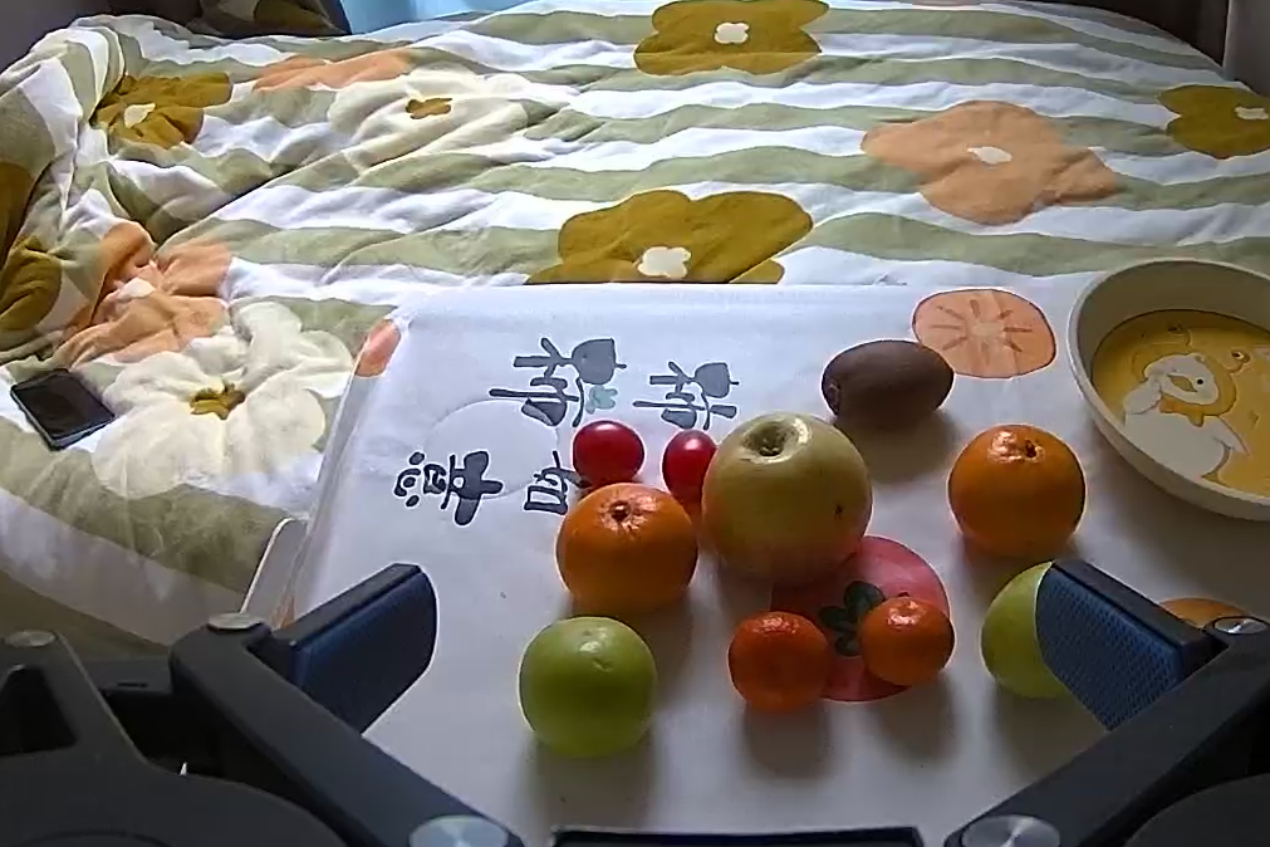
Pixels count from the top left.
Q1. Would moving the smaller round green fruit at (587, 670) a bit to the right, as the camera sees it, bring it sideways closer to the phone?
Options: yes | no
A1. no

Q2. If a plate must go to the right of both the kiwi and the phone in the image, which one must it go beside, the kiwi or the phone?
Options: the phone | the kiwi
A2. the kiwi

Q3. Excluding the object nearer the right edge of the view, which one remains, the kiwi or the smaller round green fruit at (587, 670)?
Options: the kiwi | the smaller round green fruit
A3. the smaller round green fruit

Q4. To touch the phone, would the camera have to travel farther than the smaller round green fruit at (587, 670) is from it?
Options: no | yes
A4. yes

